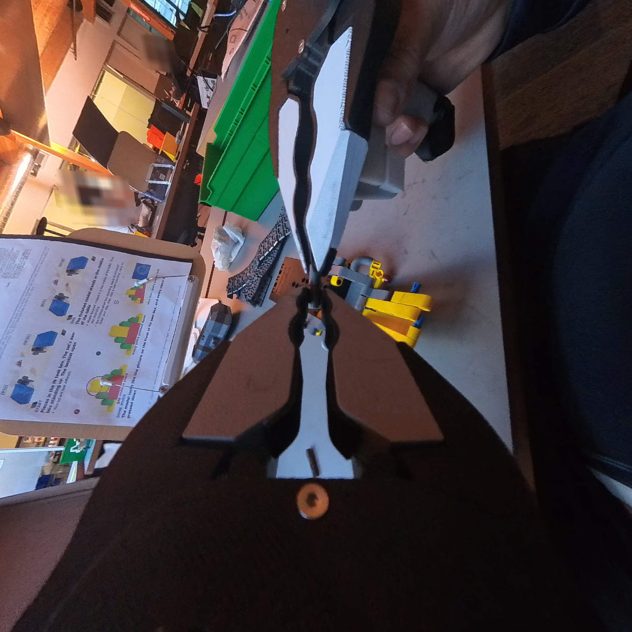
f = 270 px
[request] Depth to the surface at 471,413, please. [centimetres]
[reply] 7.0
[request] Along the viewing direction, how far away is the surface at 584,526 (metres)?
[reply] 0.138
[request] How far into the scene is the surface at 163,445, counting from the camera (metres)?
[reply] 0.063
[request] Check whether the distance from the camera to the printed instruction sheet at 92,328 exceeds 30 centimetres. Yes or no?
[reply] Yes.
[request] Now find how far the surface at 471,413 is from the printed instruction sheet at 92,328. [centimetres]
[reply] 53.4
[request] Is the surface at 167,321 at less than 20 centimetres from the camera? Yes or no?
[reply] No.
